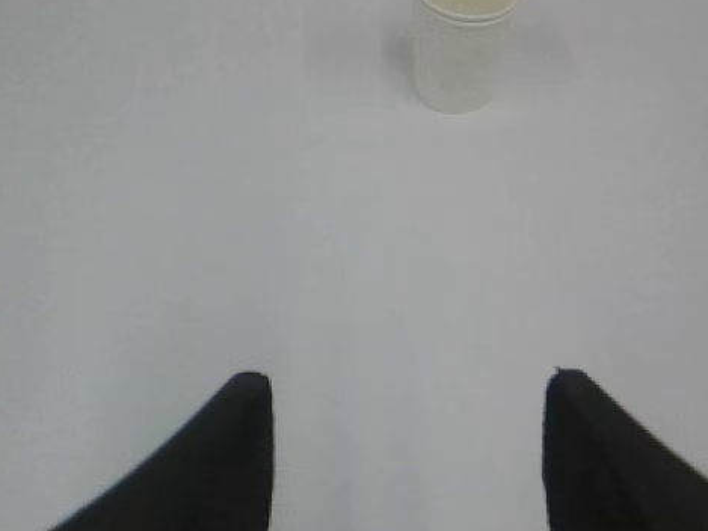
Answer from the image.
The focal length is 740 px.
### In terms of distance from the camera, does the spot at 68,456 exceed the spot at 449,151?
No

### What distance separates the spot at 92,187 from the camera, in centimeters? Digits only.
46.2

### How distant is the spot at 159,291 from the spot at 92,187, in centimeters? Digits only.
9.3

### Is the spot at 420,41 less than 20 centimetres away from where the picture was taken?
No

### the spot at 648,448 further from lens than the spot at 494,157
No

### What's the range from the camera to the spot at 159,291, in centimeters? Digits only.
41.7

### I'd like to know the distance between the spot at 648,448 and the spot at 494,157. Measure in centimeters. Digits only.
39.6

